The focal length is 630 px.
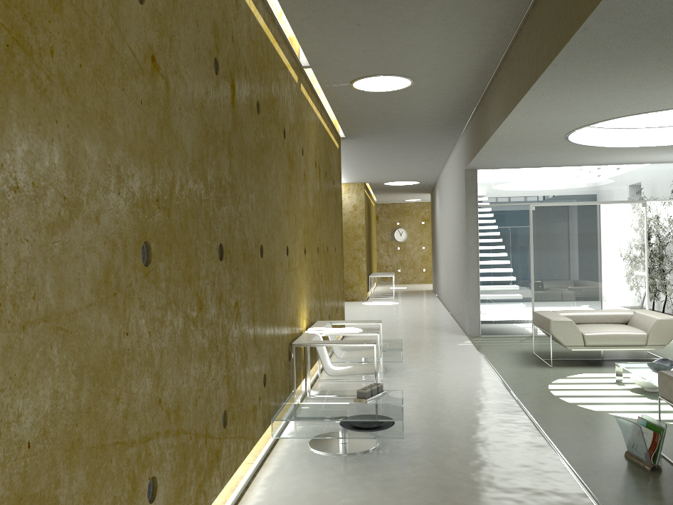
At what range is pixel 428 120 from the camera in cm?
917

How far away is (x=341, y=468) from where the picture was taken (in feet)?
13.7

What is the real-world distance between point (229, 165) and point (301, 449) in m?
2.20

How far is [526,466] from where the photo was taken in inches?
162

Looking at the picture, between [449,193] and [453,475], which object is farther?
[449,193]

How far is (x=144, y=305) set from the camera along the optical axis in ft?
7.79

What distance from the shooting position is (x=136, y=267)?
2.31 m

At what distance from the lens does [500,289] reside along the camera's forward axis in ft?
33.3

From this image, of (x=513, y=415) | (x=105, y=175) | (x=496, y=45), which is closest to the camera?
(x=105, y=175)

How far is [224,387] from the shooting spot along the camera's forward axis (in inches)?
134

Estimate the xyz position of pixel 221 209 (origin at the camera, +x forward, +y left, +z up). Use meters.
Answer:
(3.43, 0.62, 0.23)

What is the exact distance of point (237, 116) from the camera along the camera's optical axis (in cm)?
383

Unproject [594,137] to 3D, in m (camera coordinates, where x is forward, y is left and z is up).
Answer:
(7.99, -3.28, 1.46)

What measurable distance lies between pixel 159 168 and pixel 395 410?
8.69ft

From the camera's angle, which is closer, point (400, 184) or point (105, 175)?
point (105, 175)

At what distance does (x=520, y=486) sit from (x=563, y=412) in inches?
71.9

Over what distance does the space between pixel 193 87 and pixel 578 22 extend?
7.43 feet

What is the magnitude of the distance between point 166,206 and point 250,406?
5.81 ft

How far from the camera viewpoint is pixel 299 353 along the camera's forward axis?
5.88 m

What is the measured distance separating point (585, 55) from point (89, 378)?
3700 millimetres

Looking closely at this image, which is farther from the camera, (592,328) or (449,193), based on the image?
(449,193)

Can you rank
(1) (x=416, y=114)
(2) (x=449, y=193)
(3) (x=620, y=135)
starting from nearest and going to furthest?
(3) (x=620, y=135)
(1) (x=416, y=114)
(2) (x=449, y=193)

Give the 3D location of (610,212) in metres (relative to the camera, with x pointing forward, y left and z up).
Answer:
(9.92, -4.32, 0.63)
